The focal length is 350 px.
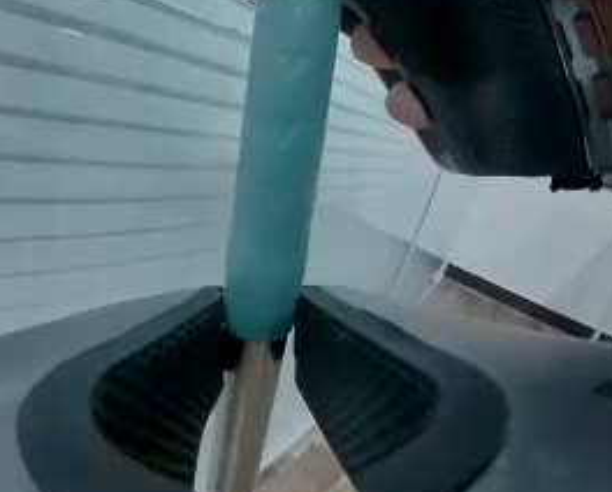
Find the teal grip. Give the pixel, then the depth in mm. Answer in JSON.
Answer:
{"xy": [290, 26], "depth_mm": 69}

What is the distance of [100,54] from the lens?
131 mm

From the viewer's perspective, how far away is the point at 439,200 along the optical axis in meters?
0.892

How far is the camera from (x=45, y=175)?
0.472 ft

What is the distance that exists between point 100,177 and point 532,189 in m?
1.947

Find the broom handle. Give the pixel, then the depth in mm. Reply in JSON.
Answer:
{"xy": [272, 200], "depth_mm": 88}

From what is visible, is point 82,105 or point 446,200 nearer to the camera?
point 82,105

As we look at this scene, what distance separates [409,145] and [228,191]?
1.234 feet

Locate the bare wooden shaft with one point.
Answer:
[246, 442]

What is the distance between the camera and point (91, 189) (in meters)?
0.169

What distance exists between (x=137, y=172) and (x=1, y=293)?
0.104 meters

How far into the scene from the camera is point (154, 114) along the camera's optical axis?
0.571ft

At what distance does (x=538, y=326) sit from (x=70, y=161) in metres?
2.171

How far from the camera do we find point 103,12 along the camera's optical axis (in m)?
0.119

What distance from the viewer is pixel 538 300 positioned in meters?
1.799

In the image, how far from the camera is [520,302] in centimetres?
183.2

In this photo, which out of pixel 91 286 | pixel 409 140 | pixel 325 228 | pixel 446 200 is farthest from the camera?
pixel 446 200

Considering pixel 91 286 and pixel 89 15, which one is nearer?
pixel 89 15

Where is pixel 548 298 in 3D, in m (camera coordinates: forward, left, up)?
(1.774, -1.257, -0.344)

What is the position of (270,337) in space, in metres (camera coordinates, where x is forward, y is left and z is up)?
(0.112, 0.011, -0.028)
